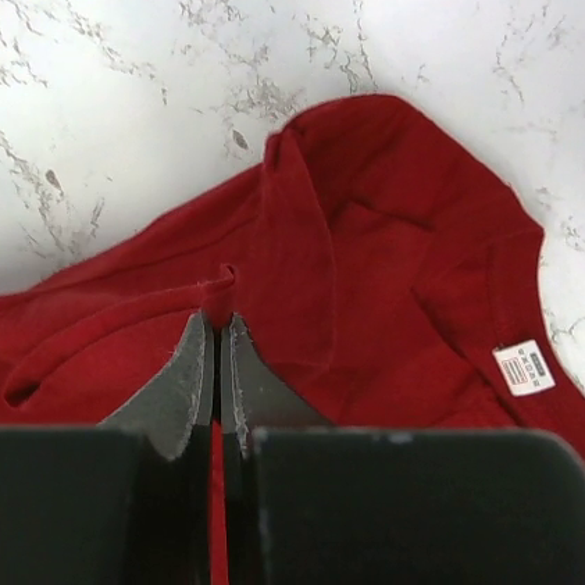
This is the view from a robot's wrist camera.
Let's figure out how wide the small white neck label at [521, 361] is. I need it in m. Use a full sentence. The width across the small white neck label at [521, 361] works out to 0.020 meters.
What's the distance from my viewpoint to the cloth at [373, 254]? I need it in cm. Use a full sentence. From the lens, the cloth at [373, 254] is about 28.9 centimeters away.
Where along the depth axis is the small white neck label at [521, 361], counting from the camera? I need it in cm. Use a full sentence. The range from the camera to the small white neck label at [521, 361] is 26.7 centimeters.
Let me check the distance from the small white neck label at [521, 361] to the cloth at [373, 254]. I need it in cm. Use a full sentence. The direct distance between the small white neck label at [521, 361] and the cloth at [373, 254] works out to 8.9 centimeters.
